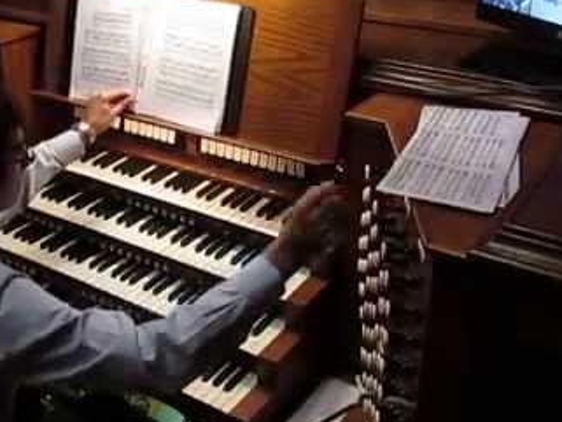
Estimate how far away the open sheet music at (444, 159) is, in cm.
161.0
